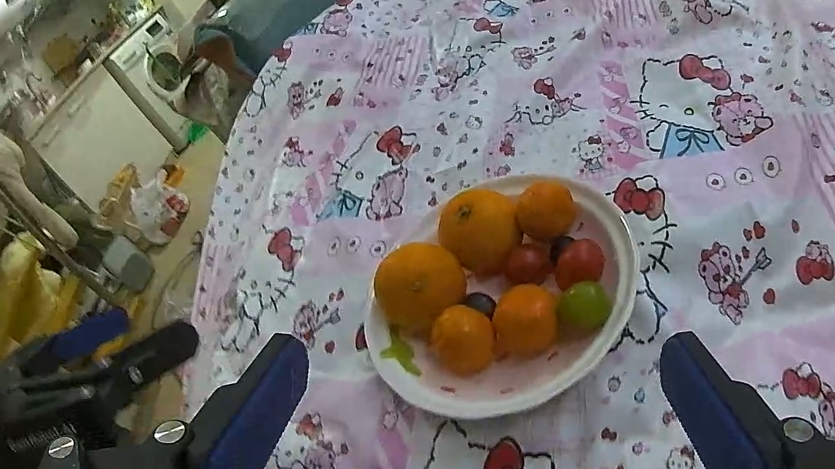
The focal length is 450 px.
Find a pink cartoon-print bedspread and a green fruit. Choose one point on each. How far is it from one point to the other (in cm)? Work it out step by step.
Pink cartoon-print bedspread: pixel (830, 135), depth ≈ 26.4 cm
Green fruit: pixel (582, 304), depth ≈ 25.9 cm
Difference in the image plane ≈ 23.5 cm
Depth difference = 26.4 − 25.9 = 0.5 cm
Total distance = √(difference in the image plane² + depth difference²) = √(23.5² + 0.5²) = 23.5 cm
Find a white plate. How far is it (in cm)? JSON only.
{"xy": [610, 230], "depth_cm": 30.1}
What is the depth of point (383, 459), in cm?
26.5
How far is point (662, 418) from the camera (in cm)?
21.7
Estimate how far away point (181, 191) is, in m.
1.955
